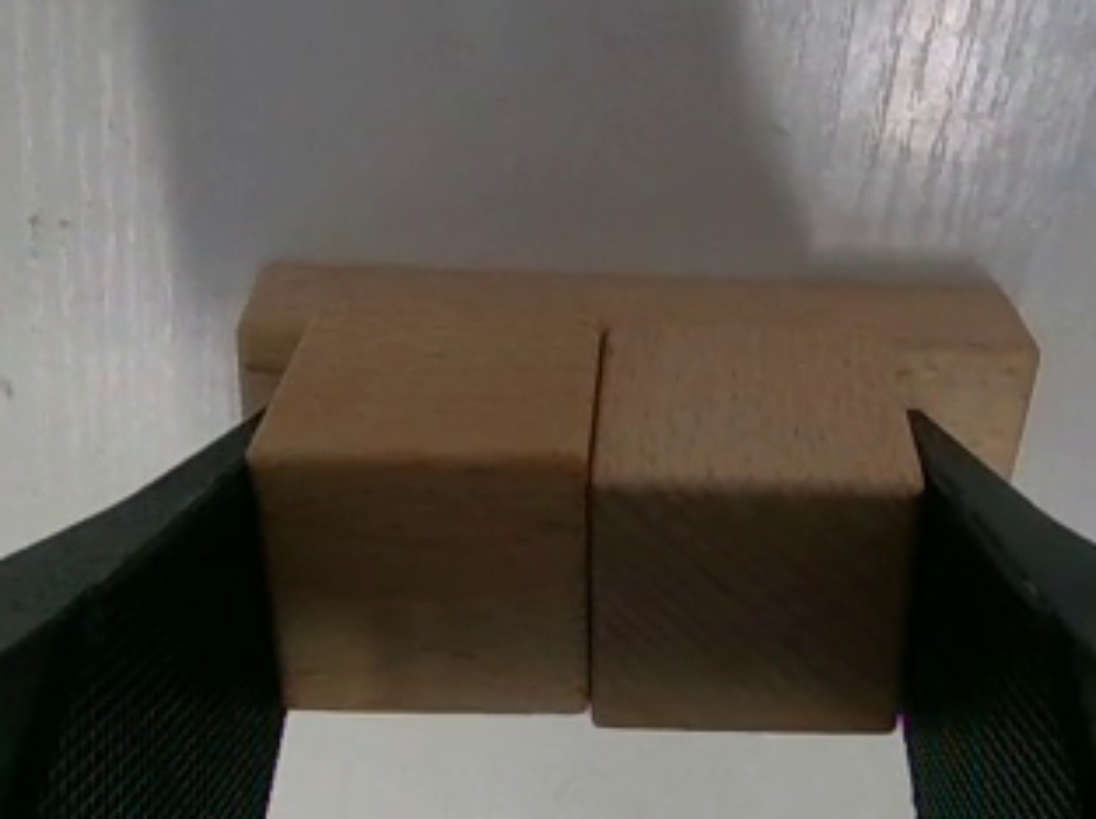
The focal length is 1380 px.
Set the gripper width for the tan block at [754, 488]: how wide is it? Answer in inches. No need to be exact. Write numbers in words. One inch
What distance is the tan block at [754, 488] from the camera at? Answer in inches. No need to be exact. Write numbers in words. Five inches
